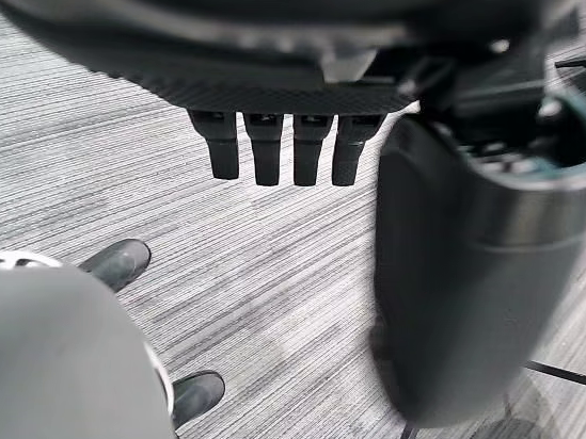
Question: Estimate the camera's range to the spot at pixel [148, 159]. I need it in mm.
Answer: about 577 mm

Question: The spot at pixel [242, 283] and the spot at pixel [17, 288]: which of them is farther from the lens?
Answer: the spot at pixel [242, 283]

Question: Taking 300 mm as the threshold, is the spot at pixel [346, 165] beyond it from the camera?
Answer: no

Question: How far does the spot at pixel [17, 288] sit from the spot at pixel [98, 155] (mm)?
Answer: about 440 mm

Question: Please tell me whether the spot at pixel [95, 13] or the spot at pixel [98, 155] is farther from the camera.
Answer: the spot at pixel [98, 155]

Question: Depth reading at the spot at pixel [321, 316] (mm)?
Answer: about 706 mm

